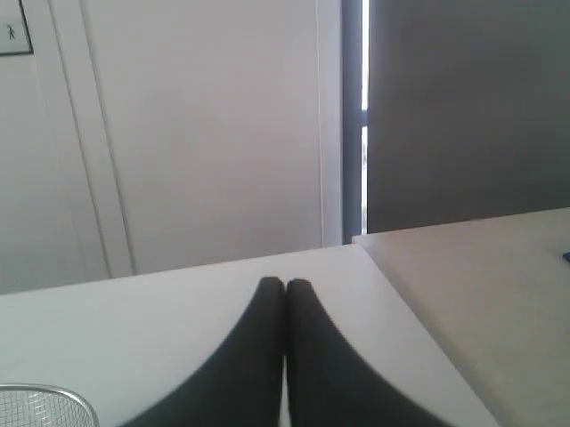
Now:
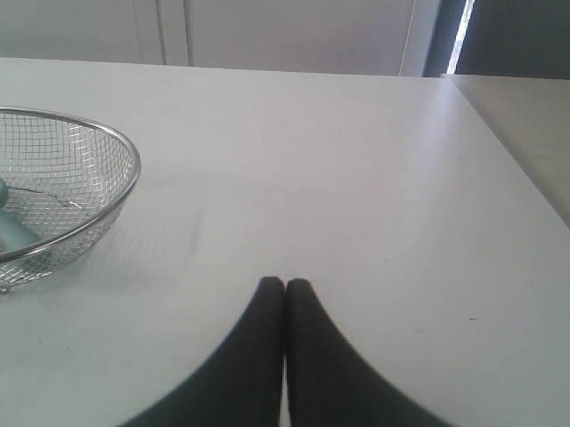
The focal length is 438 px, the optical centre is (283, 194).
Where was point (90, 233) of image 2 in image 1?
out of view
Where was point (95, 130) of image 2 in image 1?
[54, 394]
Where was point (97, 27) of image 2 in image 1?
[39, 244]
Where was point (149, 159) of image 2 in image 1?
[104, 398]
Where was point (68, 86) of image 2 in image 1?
[18, 327]
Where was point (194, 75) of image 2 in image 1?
[138, 286]
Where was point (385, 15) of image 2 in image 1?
[297, 188]
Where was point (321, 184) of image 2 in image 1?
hidden
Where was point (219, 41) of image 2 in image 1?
[157, 234]
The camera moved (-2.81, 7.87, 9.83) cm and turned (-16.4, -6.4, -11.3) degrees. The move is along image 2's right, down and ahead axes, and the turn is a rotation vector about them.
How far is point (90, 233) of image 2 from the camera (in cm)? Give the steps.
Same point in image 1: out of view, so can't triangulate
Estimated depth ≈ 30.3 cm
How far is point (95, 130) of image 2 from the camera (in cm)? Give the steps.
Same point in image 1: (54, 394)
Lens distortion: small
Without the rotation = (54, 394) rotated by (16.4, 6.4, 11.3) degrees = (107, 214)
Parallax in y = 214 - 130 = 84 px
Pixels from centre = 214 - 194 = 20 px
Depth = (focal length × move down - pixels from centre × move ahead) / parallax = (438 × 7.87 - 20 × 9.83) / 84 = (3447.06 - 196.6) / 84 = 3250.46 / 84 = 38.7 cm
